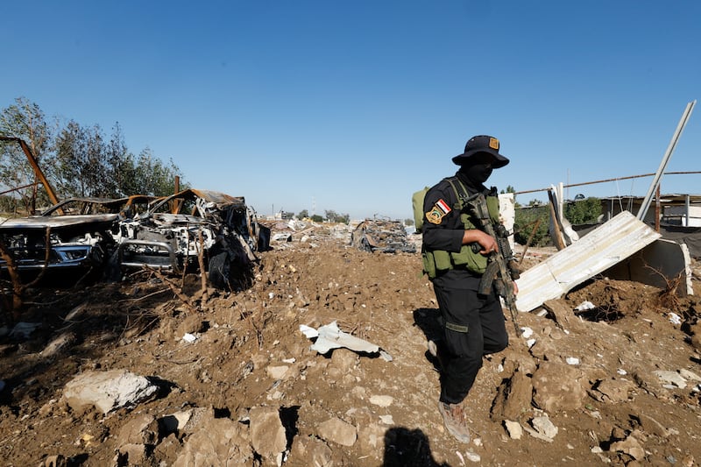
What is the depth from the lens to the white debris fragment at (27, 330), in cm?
324.0
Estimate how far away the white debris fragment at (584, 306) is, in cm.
402.0
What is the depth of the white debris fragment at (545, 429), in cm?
203.1
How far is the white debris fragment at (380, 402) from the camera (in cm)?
221.7
